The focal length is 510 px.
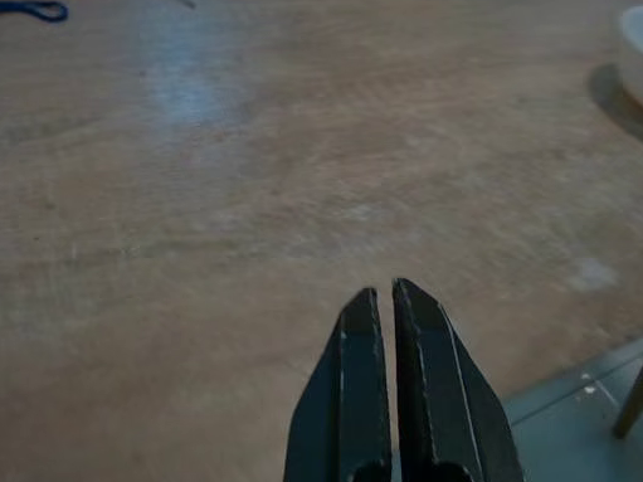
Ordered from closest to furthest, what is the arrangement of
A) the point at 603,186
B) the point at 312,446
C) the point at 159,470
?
the point at 312,446
the point at 159,470
the point at 603,186

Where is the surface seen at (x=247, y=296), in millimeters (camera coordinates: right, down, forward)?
(-32, 24, 226)

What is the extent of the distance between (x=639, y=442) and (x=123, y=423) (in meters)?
0.962

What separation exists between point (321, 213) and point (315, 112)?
0.303 ft

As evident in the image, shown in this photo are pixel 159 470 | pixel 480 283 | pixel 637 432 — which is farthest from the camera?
pixel 637 432

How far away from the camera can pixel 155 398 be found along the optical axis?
18.7 cm

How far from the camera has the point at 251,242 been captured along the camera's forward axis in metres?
0.252

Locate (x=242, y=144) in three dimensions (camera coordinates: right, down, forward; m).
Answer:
(-0.046, -0.057, 0.306)

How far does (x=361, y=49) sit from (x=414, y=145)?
11.8 centimetres

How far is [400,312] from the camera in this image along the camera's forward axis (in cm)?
9.2

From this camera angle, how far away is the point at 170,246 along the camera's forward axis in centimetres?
24.7

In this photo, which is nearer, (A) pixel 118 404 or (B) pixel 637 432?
(A) pixel 118 404

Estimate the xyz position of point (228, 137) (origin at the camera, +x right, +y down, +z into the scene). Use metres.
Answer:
(-0.054, -0.061, 0.308)

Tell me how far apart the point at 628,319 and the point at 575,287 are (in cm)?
2.7

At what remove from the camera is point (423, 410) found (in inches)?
2.84

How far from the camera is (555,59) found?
42.3 cm

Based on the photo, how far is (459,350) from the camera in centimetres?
8.1

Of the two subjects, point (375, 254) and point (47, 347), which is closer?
point (47, 347)

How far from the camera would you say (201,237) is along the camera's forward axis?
253 mm

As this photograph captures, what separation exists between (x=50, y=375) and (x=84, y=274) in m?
0.050

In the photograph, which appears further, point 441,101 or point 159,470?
point 441,101

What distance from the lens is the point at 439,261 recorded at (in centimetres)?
26.0
